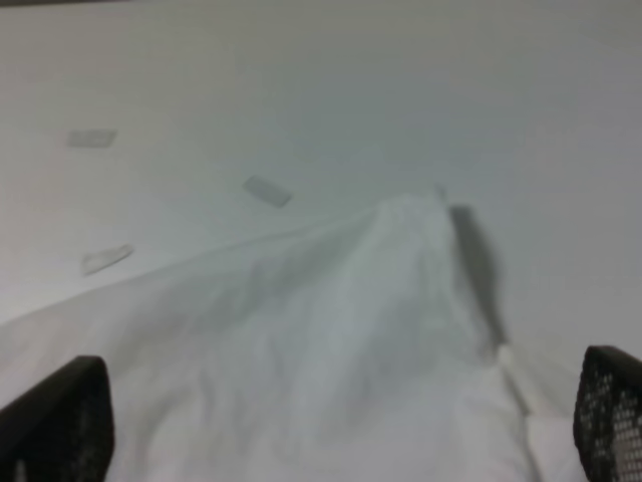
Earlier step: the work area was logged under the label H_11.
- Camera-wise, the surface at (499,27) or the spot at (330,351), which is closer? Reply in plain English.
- The spot at (330,351), it seems.
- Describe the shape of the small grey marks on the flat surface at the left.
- They are short, roughly rectangular strips.
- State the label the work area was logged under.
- H_11
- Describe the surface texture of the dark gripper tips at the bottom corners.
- Ridged or bumpy
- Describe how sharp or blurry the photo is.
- Blurry, soft focus
